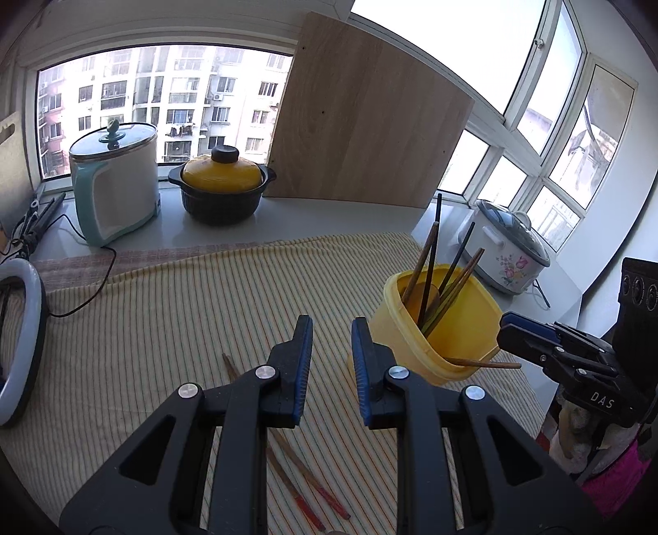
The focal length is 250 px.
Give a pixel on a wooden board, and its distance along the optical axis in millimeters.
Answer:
(370, 119), 499 millimeters

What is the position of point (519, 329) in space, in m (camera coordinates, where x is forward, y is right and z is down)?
(0.132, 0.127, 0.046)

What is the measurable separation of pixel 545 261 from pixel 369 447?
1.905 feet

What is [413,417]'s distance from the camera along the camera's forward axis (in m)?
0.057

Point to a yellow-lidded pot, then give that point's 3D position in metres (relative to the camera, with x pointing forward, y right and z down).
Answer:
[222,184], at (0.360, -0.168, -0.119)

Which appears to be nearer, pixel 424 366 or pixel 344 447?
pixel 424 366

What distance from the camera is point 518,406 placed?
0.302m

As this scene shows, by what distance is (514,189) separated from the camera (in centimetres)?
127.9

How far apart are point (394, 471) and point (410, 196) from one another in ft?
2.269

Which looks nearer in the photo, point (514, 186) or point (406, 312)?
point (406, 312)

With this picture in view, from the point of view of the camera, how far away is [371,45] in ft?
1.218

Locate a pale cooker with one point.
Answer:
(115, 184)

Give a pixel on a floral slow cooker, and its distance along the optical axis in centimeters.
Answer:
(510, 255), 48.0 centimeters

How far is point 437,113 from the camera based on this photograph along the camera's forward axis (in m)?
0.549

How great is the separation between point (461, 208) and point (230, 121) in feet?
3.042

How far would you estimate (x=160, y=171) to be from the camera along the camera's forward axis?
0.442 m

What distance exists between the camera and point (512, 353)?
134 millimetres

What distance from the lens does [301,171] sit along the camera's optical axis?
0.522 meters

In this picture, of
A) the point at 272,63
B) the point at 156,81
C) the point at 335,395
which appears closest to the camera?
the point at 335,395

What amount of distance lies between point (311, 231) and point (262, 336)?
249mm

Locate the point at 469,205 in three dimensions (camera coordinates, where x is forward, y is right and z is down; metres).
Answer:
(1.036, 0.649, -0.261)
